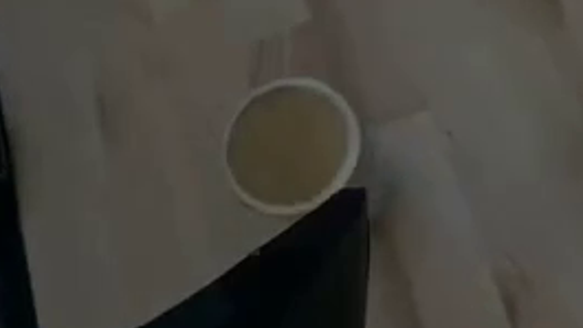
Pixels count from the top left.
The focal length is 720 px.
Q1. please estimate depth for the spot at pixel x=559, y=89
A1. Roughly 37.8 centimeters

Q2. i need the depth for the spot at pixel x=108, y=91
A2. Roughly 45.4 centimeters

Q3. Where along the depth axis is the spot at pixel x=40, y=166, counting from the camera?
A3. Roughly 45.5 centimeters

